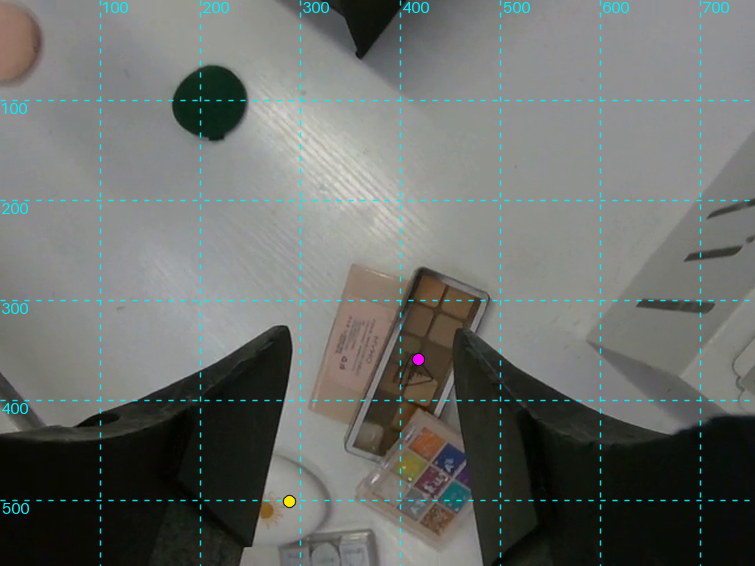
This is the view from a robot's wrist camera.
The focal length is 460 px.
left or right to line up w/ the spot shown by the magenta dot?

right

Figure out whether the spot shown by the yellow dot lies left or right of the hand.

left

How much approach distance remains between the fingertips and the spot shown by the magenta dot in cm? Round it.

~7 centimetres

